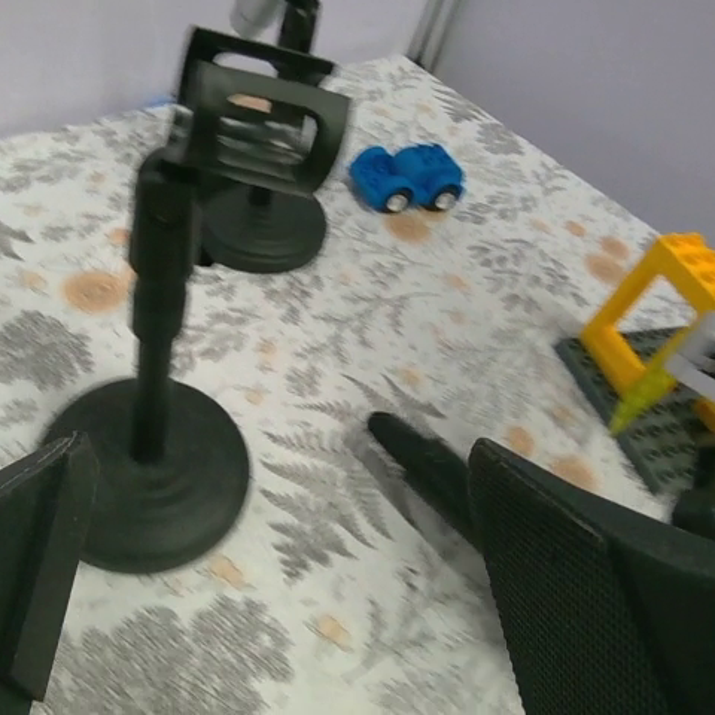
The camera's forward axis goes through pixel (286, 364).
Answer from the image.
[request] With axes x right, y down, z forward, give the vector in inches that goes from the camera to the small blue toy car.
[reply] (4.3, -6.1, 21.0)
